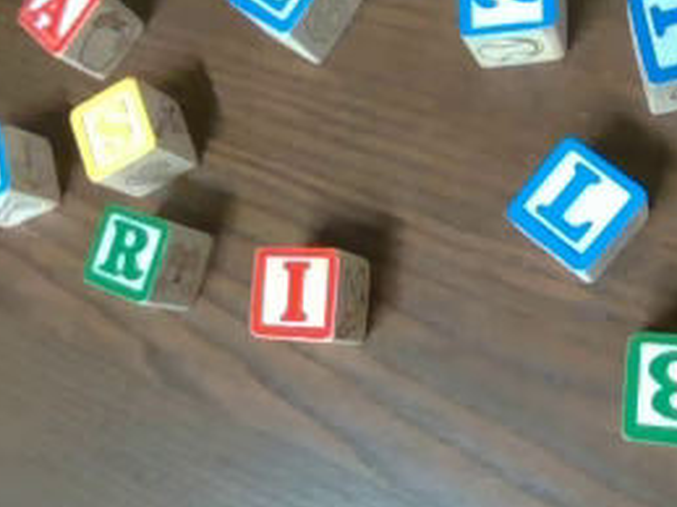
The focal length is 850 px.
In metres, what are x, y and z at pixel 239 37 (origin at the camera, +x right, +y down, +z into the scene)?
(-0.038, -0.083, 0.332)

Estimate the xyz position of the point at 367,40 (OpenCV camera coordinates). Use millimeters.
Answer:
(11, -77, 311)

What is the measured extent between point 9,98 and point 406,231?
19.1cm

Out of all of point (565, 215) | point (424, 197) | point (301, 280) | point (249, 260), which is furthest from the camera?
point (249, 260)

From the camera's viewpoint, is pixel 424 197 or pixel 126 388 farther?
pixel 126 388

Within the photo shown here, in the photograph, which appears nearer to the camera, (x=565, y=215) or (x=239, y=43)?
(x=565, y=215)

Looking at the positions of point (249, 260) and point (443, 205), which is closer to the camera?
point (443, 205)

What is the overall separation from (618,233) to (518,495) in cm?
9.1

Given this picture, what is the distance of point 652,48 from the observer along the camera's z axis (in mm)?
244

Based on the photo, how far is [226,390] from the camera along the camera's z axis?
31.3 centimetres

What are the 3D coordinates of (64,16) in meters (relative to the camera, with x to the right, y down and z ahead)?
(-0.103, -0.089, 0.326)

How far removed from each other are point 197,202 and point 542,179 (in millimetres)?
139

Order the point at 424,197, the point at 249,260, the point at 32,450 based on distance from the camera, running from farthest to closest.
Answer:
the point at 32,450 → the point at 249,260 → the point at 424,197

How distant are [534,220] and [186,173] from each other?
144mm

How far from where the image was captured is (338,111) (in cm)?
31.2

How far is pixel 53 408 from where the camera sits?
0.341 metres

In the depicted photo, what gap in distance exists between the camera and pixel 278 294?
0.277 metres

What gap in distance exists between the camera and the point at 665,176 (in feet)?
0.873

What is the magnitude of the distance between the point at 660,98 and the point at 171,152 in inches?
6.66

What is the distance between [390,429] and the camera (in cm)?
28.8

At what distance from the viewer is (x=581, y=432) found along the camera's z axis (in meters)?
0.265

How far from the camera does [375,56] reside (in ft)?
1.015

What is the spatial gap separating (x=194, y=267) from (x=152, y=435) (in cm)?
6.6
